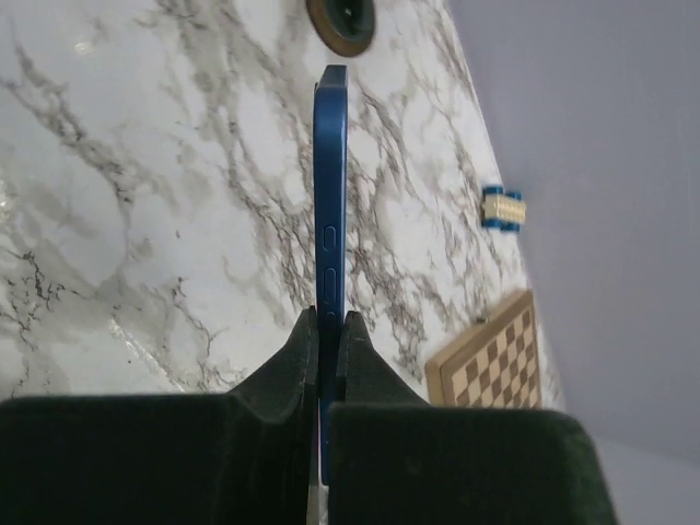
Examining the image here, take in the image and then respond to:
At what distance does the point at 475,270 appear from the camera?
0.624 meters

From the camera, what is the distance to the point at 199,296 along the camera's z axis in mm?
324

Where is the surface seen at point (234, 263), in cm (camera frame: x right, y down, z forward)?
(-9.5, -0.4, 34.5)

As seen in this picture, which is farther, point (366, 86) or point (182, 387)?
point (366, 86)

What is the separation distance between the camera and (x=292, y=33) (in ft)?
1.229

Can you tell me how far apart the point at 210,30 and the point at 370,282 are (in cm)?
27.2

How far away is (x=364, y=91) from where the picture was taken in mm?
443

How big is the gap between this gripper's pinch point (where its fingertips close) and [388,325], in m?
0.344

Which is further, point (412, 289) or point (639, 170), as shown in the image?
point (639, 170)

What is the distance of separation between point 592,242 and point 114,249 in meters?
0.651

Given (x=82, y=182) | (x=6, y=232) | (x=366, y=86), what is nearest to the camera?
(x=6, y=232)

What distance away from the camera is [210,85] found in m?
0.323

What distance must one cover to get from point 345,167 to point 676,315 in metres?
0.755

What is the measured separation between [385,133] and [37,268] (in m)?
0.344

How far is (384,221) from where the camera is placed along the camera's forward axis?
47.3 cm

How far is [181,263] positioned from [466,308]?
41.8 cm

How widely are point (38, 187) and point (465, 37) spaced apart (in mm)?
535

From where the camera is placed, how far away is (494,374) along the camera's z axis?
2.057 ft

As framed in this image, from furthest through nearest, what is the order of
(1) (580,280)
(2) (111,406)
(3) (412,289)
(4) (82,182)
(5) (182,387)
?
(1) (580,280)
(3) (412,289)
(5) (182,387)
(4) (82,182)
(2) (111,406)

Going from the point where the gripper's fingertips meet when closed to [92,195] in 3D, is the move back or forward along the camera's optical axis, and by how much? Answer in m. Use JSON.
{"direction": "forward", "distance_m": 0.121}

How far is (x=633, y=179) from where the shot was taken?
0.567m

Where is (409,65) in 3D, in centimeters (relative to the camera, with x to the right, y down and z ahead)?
(6.6, -23.5, 49.3)

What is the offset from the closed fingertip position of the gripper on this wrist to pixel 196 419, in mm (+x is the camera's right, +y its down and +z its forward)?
(-6, -7, -115)

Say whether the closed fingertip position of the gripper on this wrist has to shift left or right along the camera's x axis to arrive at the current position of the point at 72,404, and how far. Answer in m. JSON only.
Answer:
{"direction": "left", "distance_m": 0.016}

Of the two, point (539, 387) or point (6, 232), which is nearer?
point (6, 232)

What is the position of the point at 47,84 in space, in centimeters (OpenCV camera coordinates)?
(-18.1, -10.8, 25.1)

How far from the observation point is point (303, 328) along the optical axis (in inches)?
4.86
